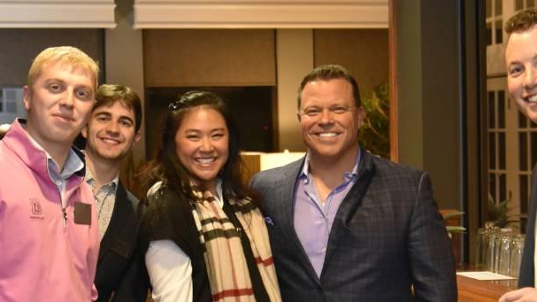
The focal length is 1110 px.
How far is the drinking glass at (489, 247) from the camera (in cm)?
412.9
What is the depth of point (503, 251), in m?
3.957
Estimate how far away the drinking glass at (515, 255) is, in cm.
387.5
